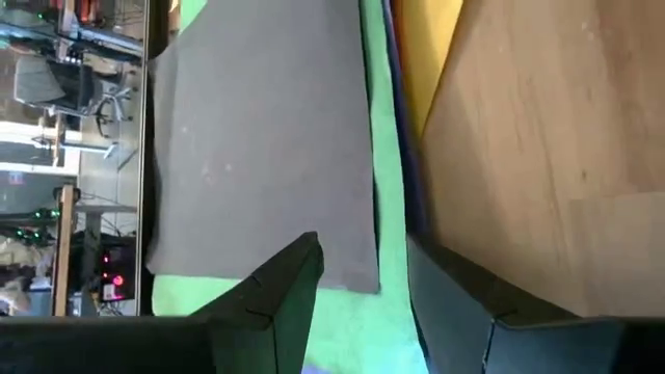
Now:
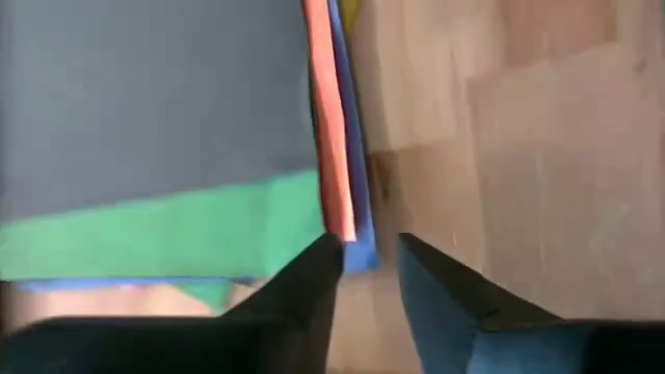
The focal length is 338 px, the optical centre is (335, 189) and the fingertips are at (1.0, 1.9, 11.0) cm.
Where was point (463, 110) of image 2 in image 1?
[563, 229]
